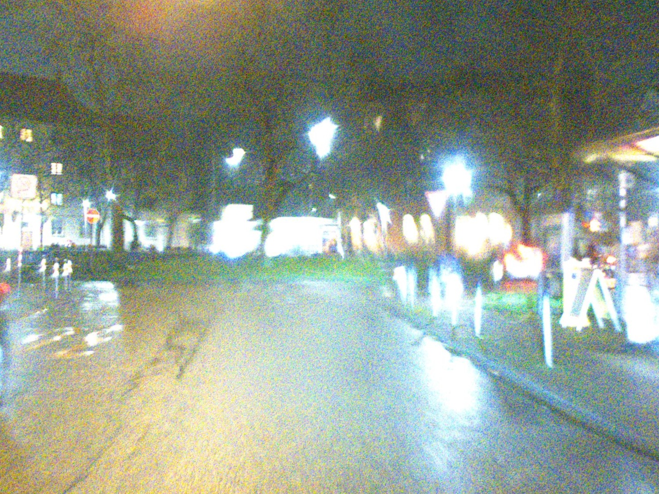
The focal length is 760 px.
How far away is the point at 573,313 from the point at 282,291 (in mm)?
19296

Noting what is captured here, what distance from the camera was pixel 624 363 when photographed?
350 inches

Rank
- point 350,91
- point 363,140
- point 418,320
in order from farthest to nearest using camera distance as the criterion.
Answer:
point 363,140 → point 350,91 → point 418,320

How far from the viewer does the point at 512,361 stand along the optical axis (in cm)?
933

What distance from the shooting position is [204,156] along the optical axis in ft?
103

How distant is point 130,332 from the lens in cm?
1290

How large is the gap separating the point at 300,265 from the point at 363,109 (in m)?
7.13

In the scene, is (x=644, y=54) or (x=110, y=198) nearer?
(x=644, y=54)

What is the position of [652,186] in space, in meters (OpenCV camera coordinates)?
(6.04, -1.08, 14.06)

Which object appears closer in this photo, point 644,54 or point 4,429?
point 4,429

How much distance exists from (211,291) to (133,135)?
730 cm

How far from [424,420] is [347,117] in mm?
28112

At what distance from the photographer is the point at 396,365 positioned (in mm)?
9506

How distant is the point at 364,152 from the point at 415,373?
2473 cm

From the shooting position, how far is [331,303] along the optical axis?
18.4 meters

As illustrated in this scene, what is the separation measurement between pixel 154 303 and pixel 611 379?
13.0 m

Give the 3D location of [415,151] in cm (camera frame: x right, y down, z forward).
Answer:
(262, -277, 2308)

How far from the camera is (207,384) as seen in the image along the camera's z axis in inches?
316

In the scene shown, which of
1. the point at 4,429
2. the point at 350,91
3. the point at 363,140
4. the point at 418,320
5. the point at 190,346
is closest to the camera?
the point at 4,429

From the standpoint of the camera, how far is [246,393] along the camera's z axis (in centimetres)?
753

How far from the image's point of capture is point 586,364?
8970 millimetres

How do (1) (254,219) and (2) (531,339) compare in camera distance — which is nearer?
(2) (531,339)

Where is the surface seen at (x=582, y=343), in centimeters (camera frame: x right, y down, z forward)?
(359, 130, 1071)
